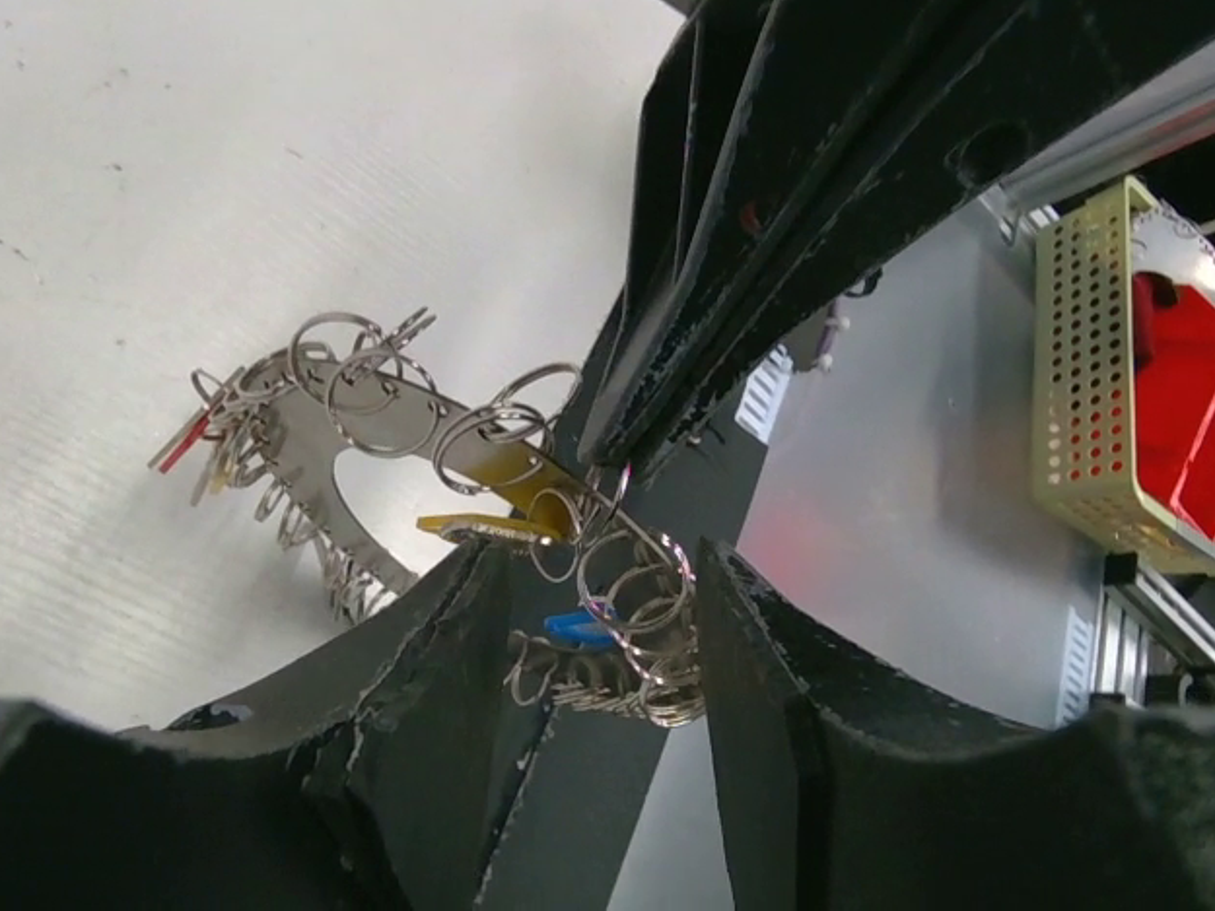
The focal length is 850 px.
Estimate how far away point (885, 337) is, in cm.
59.8
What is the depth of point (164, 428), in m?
0.322
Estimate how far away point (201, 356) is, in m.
0.335
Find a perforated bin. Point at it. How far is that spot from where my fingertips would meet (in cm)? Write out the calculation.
Where the fingertips would meet: at (600, 557), depth ≈ 14.9 cm
Perforated bin: at (1085, 488), depth ≈ 62.3 cm
Ahead = object depth - fingertip depth = 62.3 - 14.9 = 47.4 cm
Right of the fingertips ≈ 35.6 cm
Down from the fingertips ≈ 0.8 cm
Straight-line distance = sqrt(ahead^2 + right^2 + down^2) = sqrt(47.4^2 + 35.6^2 + 0.8^2) = 59.3 cm
